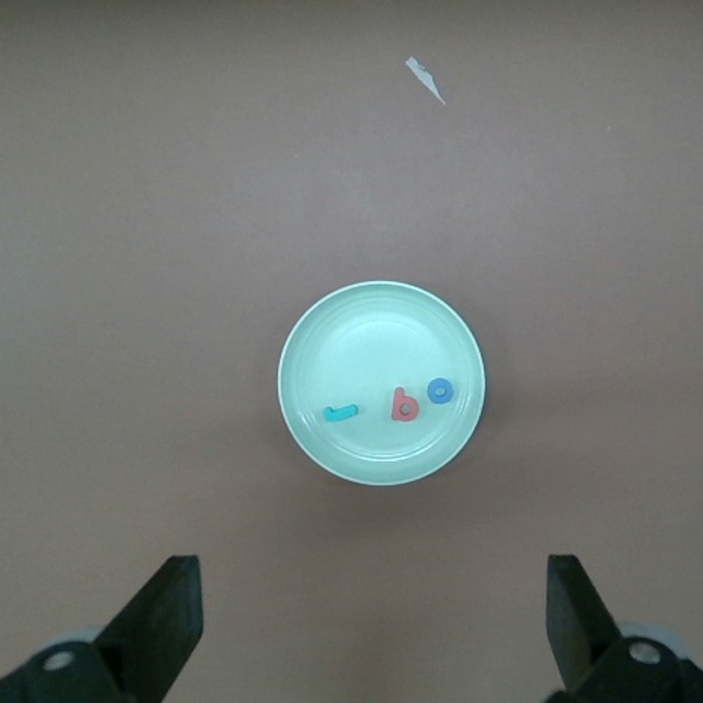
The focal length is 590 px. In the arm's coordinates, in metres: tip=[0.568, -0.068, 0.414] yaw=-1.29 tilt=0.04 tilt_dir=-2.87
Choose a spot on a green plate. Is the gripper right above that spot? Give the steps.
Green plate: at (380, 374)
Going straight down, the gripper lands at: (403, 354)
Offset right in the picture ≈ -0.023 m
Offset up in the picture ≈ -0.019 m
Picture right, in the arm's axes = (cos(yaw), sin(yaw)) = (cos(-1.29), sin(-1.29)) = (0.277, -0.961)
Picture up, in the arm's axes = (-sin(yaw), cos(yaw)) = (0.961, 0.277)
Move = offset right * picture right + offset up * picture up = -0.023 * (0.277, -0.961) + (-0.019) * (0.961, 0.277) = (-0.025, 0.017) m
Target = tip + move = (0.568, -0.068) + (-0.025, 0.017) = (0.543, -0.051) m
Length of the move = sqrt((-0.025)^2 + 0.017^2) = 0.030 m
Lined up (within 0.02 m)? 0.030 >= 0.02, so no
